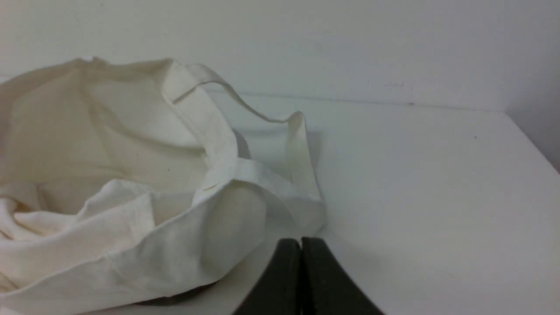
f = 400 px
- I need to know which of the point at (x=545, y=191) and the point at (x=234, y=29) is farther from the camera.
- The point at (x=234, y=29).
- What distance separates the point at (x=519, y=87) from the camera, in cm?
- Approx. 59.5 centimetres.
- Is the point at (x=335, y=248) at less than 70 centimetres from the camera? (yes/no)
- Yes.
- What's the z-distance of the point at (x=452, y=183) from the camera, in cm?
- Approx. 46.8 centimetres.
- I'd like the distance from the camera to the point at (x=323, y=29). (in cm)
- Approx. 54.6 centimetres.
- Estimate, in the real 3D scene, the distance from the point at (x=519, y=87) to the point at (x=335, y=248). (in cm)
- Approx. 42.2 centimetres.
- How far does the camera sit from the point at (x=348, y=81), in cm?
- Approx. 59.5 centimetres.
